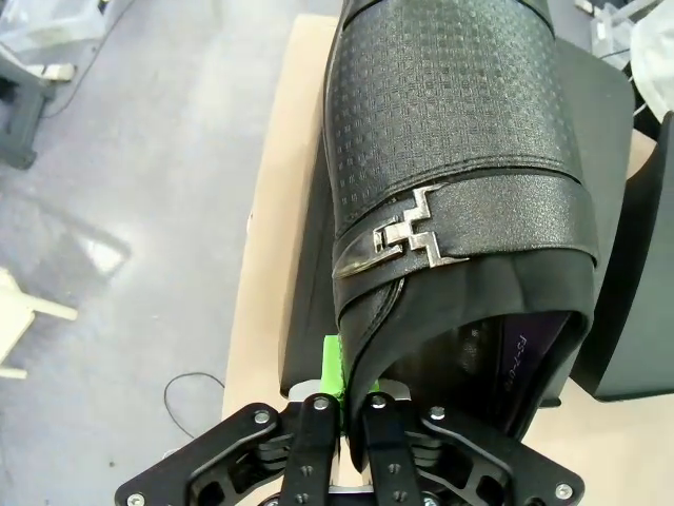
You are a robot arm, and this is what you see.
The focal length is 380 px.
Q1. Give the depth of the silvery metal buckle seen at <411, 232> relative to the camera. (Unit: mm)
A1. ~95mm.

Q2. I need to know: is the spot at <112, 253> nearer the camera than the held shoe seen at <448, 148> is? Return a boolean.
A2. False

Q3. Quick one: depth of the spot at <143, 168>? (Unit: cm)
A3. ~108.8cm.

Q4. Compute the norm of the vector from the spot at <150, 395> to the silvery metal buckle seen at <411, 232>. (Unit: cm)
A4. ~125.8cm.

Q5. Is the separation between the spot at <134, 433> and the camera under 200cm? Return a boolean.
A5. True

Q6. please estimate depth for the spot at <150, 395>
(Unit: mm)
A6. ~1085mm.

